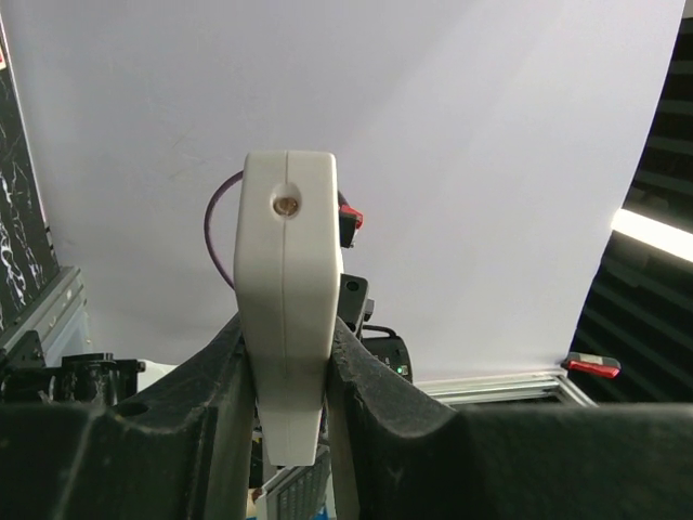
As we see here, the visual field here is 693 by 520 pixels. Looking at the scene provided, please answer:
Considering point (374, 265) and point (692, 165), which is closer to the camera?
point (374, 265)

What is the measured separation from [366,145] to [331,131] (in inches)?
2.35

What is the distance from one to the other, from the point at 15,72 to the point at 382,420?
769 mm

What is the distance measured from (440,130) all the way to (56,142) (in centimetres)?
58.4

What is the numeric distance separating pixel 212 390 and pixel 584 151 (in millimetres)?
864

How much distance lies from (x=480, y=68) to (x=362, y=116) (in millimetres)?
189

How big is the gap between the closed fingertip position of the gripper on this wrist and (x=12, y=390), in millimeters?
491

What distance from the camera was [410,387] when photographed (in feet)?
0.287

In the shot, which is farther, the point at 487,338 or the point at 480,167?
the point at 487,338

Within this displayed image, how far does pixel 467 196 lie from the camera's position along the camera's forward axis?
0.812 meters

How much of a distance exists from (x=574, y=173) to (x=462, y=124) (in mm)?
223

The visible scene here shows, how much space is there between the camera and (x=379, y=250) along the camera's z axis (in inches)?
32.58

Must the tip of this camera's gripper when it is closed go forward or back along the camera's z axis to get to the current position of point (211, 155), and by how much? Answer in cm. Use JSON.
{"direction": "forward", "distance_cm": 55.5}

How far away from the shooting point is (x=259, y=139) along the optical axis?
0.707m

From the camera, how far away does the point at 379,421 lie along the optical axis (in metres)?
0.063

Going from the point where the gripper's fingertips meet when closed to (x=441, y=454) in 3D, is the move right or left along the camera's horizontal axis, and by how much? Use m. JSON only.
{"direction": "right", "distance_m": 0.027}

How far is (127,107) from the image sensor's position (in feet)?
2.142

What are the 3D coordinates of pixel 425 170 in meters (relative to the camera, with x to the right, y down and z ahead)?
(0.125, -0.145, 0.778)

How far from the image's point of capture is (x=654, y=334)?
2.603 m

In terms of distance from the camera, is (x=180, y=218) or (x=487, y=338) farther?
(x=487, y=338)

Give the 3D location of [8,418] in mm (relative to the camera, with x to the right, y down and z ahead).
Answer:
(-24, 11, 31)

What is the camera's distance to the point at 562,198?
0.845 metres

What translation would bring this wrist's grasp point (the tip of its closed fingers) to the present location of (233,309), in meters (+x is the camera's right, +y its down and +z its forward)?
(-0.184, 0.069, 0.670)

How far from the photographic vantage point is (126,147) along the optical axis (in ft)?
2.209

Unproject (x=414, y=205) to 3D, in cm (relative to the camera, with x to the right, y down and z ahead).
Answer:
(11.1, -9.1, 80.1)

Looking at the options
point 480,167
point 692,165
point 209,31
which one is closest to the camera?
point 209,31

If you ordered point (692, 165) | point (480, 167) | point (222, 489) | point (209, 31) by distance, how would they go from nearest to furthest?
1. point (222, 489)
2. point (209, 31)
3. point (480, 167)
4. point (692, 165)
